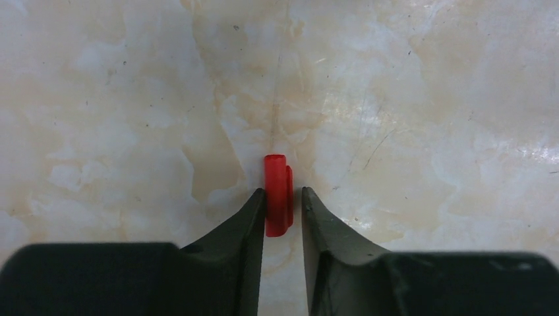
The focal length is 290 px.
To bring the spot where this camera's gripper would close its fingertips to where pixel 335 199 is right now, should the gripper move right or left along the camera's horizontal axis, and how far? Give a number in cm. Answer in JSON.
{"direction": "right", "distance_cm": 2.7}

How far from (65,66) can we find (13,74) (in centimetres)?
2.7

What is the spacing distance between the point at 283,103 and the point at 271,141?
20 mm

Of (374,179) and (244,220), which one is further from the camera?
(374,179)

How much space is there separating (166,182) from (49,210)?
69 mm

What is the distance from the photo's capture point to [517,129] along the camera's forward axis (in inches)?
5.66

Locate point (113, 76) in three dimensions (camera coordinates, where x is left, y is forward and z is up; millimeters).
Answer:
(84, 140, 41)

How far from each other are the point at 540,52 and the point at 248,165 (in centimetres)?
15.3

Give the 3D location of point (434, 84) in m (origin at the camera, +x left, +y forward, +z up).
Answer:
(-0.074, 0.139, 0.036)

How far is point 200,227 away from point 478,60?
166 millimetres

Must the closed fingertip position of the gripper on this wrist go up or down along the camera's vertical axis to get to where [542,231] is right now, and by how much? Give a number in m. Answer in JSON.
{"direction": "down", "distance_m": 0.021}

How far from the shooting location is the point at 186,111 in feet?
0.470

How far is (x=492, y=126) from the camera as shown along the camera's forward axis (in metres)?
0.143

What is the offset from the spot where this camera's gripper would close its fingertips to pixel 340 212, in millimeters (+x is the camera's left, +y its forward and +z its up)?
(-31, 5, -10)

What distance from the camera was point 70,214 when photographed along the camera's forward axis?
0.512 ft

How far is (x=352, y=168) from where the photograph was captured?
149mm

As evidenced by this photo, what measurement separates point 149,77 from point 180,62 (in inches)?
0.68

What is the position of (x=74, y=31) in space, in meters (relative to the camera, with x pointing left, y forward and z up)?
(0.101, 0.135, 0.061)

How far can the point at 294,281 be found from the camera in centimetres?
16.2

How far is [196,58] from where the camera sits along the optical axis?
138mm

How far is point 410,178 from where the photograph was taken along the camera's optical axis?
0.150 meters

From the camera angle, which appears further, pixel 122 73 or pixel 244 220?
pixel 122 73

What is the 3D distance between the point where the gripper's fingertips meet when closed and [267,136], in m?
0.032

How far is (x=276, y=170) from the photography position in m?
0.142
